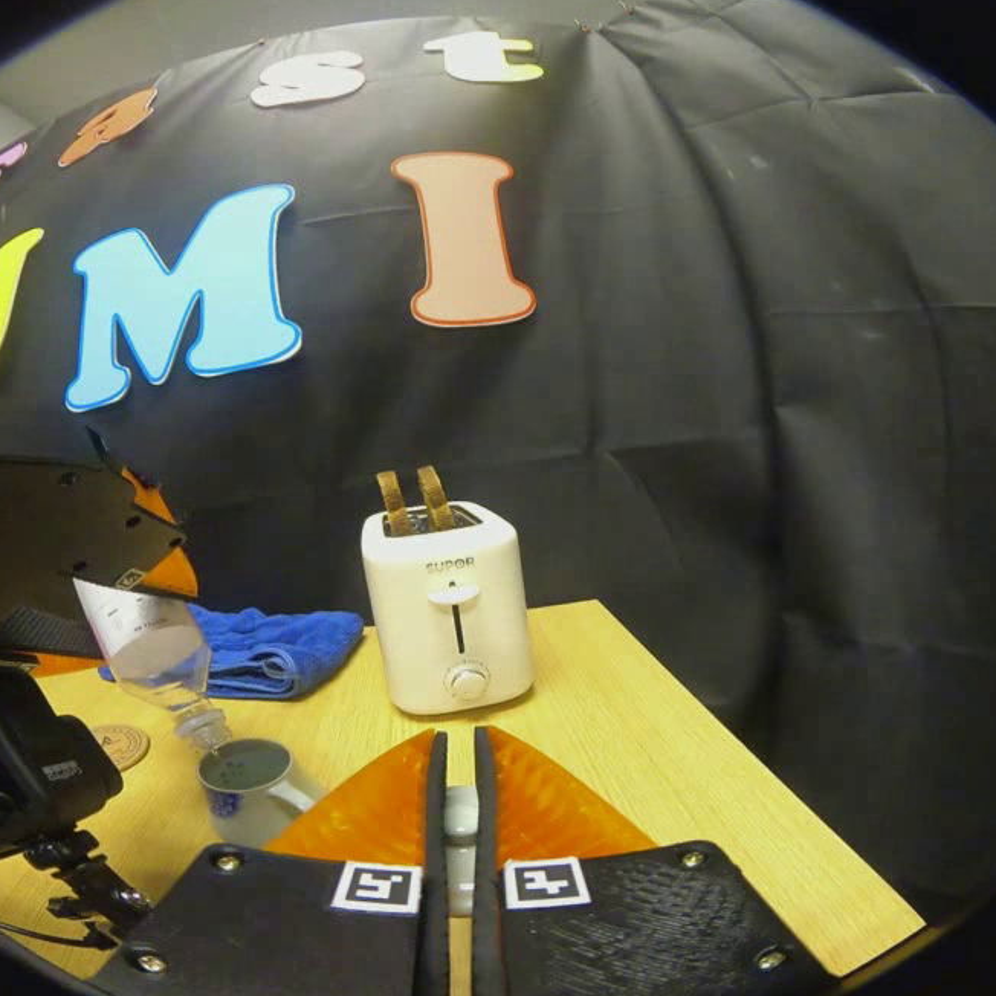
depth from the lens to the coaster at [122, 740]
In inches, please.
Depth: 12.1 inches.

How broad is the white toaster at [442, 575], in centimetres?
About 11.5 centimetres.

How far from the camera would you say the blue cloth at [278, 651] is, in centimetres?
About 42.0 centimetres from the camera.

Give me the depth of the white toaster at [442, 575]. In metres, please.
It's about 0.346 metres away.

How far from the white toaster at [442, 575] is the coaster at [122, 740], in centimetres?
Around 33.0 centimetres, point to point.

